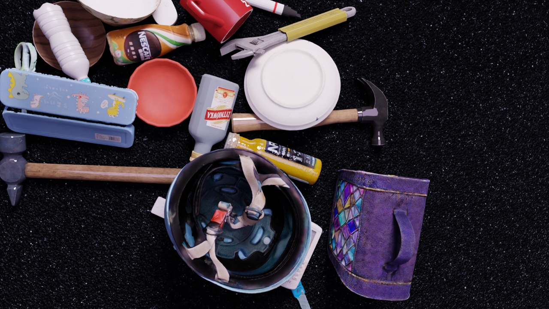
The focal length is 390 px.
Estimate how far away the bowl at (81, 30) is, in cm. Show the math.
Edge pixels: (32, 34), (106, 34)
True span ≈ 13.0 cm
Span in the image = 106 − 32 = 74 px
Depth = focal length × true span / span in the image = 390 × 13.0 / 74 = 68.5 cm
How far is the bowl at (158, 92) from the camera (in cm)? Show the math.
Edge pixels: (127, 87), (196, 87)
True span ≈ 12.7 cm
Span in the image = 196 − 127 = 69 px
Depth = focal length × true span / span in the image = 390 × 12.7 / 69 = 71.8 cm
